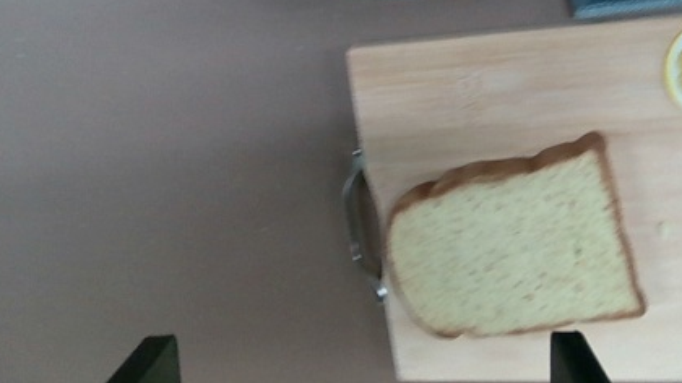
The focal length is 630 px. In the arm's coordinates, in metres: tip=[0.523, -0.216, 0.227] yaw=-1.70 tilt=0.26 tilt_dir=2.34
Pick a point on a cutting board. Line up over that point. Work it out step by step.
Cutting board: pixel (445, 103)
Spot straight below the gripper: (447, 99)
Gap right in the picture ~ -0.001 m
Gap up in the picture ~ -0.002 m
Picture right, in the arm's axes = (cos(yaw), sin(yaw)) = (cos(-1.70), sin(-1.70)) = (-0.129, -0.992)
Picture up, in the arm's axes = (-sin(yaw), cos(yaw)) = (0.992, -0.129)
Move = gap right * picture right + gap up * picture up = -0.001 * (-0.129, -0.992) + (-0.002) * (0.992, -0.129) = (-0.002, 0.001) m
New position = tip + move = (0.523, -0.216) + (-0.002, 0.001) = (0.521, -0.215) m
Length of the move = sqrt((-0.002)**2 + 0.001**2) = 0.002 m
Already lined up (within 0.02 m)? 0.002 < 0.02, so yes
